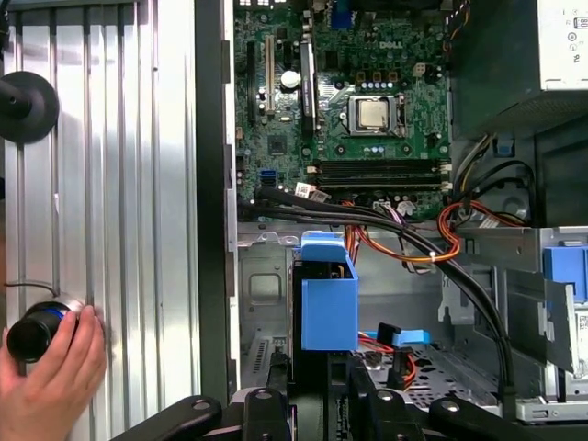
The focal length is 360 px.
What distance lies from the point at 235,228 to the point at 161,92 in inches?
10.21

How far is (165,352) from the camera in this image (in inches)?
16.65

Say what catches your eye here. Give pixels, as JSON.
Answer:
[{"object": "cables", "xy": [395, 220]}]

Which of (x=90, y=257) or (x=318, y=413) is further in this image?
(x=90, y=257)

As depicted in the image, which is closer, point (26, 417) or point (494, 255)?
point (494, 255)

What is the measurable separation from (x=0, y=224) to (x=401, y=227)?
0.47 metres

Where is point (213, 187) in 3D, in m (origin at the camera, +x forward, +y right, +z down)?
(0.252, -0.056, -0.026)

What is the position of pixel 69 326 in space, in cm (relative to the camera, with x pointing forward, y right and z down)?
(38.3, -23.9, 10.8)

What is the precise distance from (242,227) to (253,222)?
0.01m

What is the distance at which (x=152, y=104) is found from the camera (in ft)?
1.40

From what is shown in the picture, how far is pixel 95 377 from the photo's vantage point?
1.285ft

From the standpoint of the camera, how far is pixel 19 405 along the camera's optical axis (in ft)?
1.15

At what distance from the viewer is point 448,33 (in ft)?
1.36

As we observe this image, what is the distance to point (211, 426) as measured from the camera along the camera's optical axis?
0.10 m

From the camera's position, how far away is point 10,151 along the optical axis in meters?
0.42

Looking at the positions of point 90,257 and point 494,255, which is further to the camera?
point 90,257

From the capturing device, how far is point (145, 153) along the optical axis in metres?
0.43

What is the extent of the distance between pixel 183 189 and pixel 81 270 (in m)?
0.15
